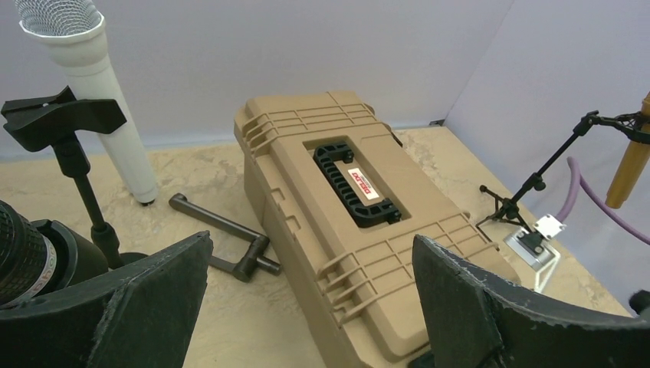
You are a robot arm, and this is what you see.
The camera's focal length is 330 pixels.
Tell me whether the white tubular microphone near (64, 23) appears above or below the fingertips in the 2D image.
The white tubular microphone near (64, 23) appears above the fingertips in the 2D image.

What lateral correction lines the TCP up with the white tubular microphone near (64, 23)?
It's 0.171 m to the left.

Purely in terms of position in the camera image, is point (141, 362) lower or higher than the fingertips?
In the camera image, point (141, 362) appears lower than the fingertips.

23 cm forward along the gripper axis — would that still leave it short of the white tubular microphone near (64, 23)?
no

